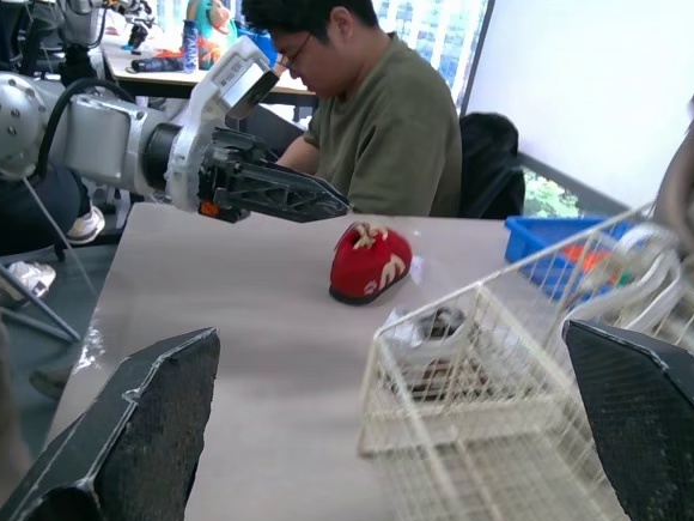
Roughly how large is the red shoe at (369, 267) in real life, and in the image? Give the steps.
Physical size ≈ 8.9 cm
Edges: (362, 303), (379, 226)
Size in the image = √((379 − 362)² + (303 − 226)²) = 79 px
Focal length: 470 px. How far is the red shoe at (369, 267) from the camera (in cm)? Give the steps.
Depth = focal length × physical size / size in the image = 470 × 8.9 / 79 = 52.9 cm
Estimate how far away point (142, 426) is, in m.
0.07
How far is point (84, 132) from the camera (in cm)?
32.3
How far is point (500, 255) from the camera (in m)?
0.69
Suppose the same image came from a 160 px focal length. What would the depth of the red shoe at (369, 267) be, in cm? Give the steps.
Depth = focal length × physical size / size in the image = 160 × 8.9 / 79 = 18.0 cm
